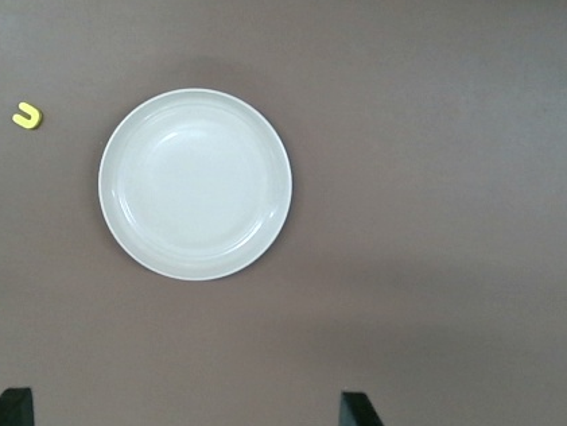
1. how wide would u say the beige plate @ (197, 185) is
0.202 m
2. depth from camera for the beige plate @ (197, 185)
0.555 m
